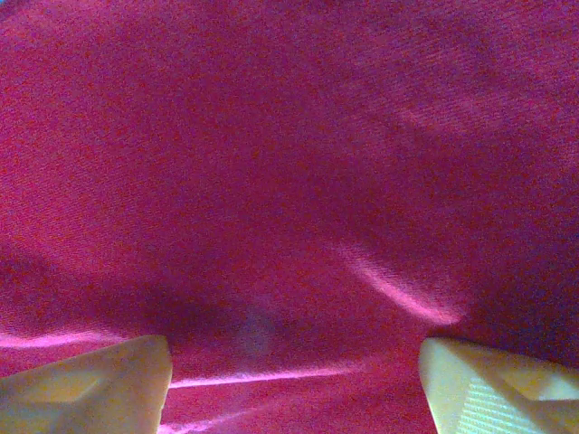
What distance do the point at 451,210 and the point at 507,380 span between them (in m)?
0.04

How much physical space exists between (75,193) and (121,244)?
17 millimetres

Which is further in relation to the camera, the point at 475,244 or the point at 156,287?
the point at 156,287

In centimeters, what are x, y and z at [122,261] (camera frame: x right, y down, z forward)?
(-4.5, 1.1, 9.5)

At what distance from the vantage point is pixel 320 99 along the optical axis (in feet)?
0.21

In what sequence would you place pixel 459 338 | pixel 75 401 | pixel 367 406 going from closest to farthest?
pixel 75 401 < pixel 459 338 < pixel 367 406

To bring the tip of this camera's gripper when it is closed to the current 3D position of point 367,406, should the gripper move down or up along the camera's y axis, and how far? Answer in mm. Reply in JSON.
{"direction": "down", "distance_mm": 22}

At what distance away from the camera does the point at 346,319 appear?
0.09 meters

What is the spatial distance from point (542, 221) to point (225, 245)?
67 millimetres

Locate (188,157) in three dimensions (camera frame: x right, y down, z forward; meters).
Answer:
(-0.022, -0.014, 0.076)

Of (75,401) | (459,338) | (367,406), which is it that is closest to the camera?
(75,401)

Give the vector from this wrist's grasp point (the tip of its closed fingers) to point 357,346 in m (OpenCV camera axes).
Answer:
(0.016, -0.001, 0.001)

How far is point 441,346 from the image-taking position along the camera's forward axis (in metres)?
0.08

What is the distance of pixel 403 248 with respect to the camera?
0.08 meters

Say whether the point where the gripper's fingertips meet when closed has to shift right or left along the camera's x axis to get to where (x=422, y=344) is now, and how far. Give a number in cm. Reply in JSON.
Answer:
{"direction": "right", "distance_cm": 3.3}

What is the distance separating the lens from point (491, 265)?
73 millimetres

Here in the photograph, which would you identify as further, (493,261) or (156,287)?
(156,287)

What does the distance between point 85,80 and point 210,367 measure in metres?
0.08

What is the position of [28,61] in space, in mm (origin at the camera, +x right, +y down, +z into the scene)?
(-55, -33, 73)

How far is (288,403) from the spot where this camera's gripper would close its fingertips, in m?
0.03

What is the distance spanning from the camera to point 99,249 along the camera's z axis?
0.308 feet

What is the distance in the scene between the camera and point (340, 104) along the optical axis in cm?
6.4

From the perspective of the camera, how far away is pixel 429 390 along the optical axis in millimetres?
88

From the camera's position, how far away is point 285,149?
0.07 metres

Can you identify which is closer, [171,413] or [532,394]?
[532,394]

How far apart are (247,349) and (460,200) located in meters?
0.07

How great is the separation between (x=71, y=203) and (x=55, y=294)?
0.03 metres
